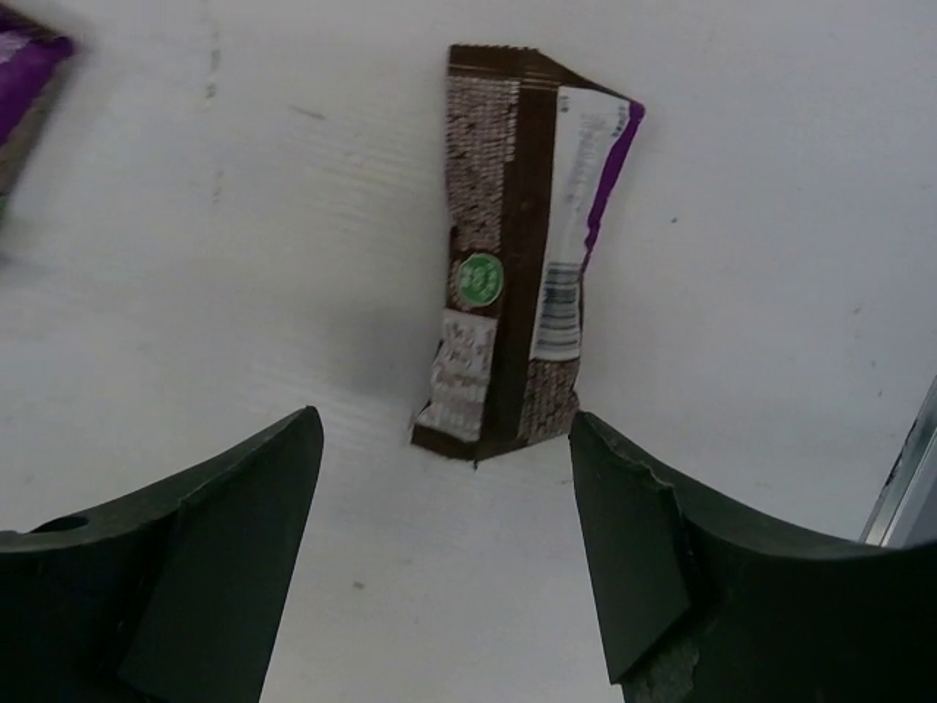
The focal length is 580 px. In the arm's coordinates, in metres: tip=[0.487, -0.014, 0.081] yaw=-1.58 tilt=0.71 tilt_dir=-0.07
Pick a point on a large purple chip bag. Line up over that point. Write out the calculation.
Large purple chip bag: at (34, 51)
Going straight down, the gripper lands at: (444, 389)
Gap right in the picture ≈ -0.115 m
Gap up in the picture ≈ 0.100 m
Picture right, in the arm's axes = (cos(yaw), sin(yaw)) = (cos(-1.58), sin(-1.58)) = (-0.009, -1.000)
Picture up, in the arm's axes = (-sin(yaw), cos(yaw)) = (1.000, -0.009)
Move = gap right × picture right + gap up × picture up = -0.115 × (-0.009, -1.000) + 0.100 × (1.000, -0.009) = (0.101, 0.114) m
New position = tip + move = (0.487, -0.014) + (0.101, 0.114) = (0.588, 0.100) m
Length of the move = √(0.101² + 0.114²) = 0.152 m
Lined up before moving (within 0.02 m)? 0.152 ≥ 0.02, so no
